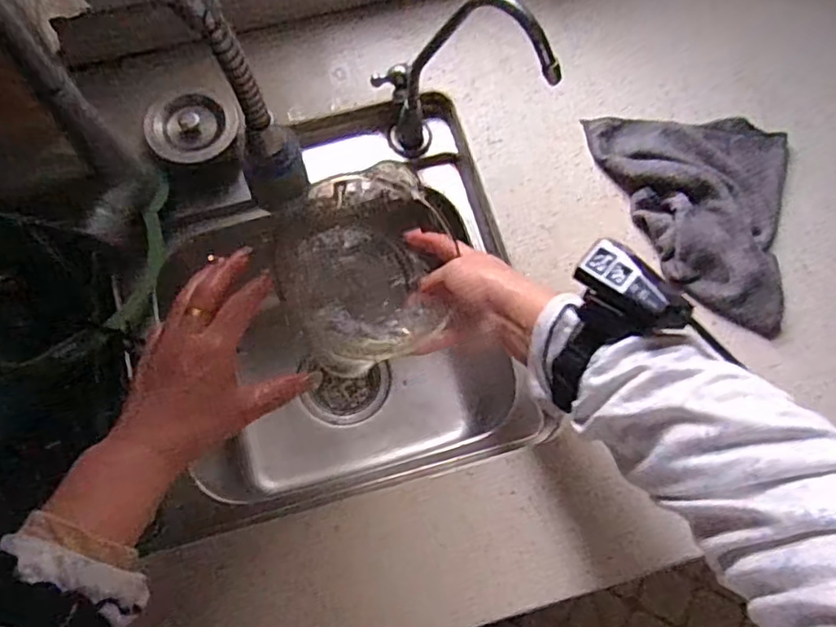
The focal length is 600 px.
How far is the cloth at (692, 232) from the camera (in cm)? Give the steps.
Edge pixels: (741, 117), (741, 327)
Physical span ≈ 18.6 cm
Apparent span = 327 − 117 = 210 px
Depth = focal length × physical span ÷ apparent span = 600 × 18.6 ÷ 210 = 53.1 cm
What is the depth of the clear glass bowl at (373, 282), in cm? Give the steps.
Edge pixels: (362, 170), (362, 375)
Physical span ≈ 17.3 cm
Apparent span = 375 − 170 = 205 px
Depth = focal length × physical span ÷ apparent span = 600 × 17.3 ÷ 205 = 50.6 cm
